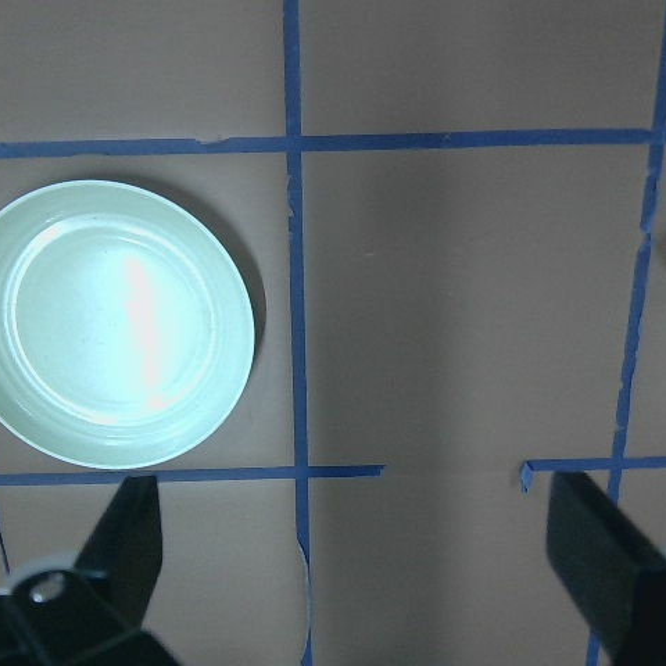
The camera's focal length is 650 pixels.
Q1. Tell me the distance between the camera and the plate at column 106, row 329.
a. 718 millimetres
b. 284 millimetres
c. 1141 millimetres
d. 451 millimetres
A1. d

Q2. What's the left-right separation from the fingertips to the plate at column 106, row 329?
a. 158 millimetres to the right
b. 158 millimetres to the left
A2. b

